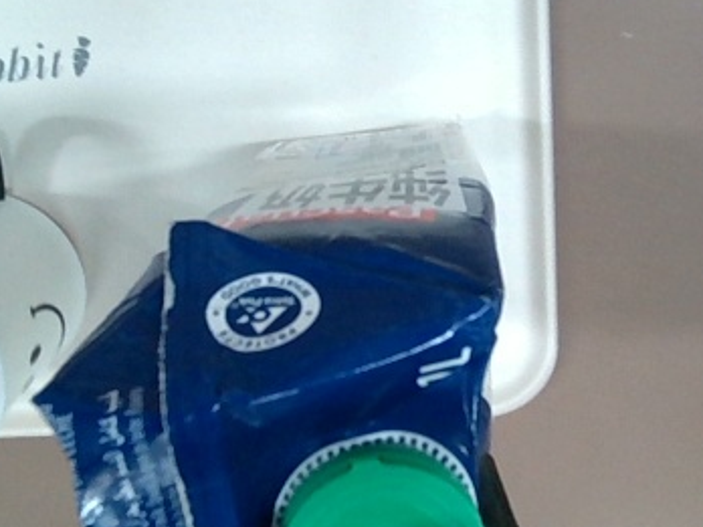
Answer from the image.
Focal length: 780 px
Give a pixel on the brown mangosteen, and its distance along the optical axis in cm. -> Brown mangosteen not found
i need the depth for the tray at pixel (239, 21) -> 31.5 centimetres
Estimate the camera's range to the blue milk at pixel (318, 324). -> 11.2 centimetres
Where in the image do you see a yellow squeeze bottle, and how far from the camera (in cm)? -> Not in frame
